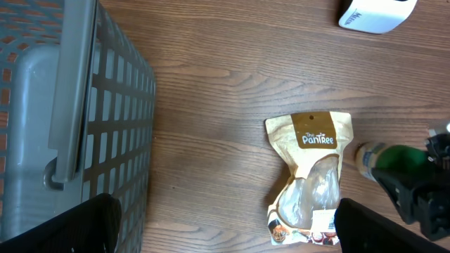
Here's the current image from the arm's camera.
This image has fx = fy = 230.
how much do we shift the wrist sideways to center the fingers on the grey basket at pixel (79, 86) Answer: 3.2 in left
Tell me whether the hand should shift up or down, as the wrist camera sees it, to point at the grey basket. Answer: up
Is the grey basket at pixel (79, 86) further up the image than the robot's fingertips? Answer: yes
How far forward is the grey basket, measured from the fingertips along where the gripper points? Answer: 2.1 in
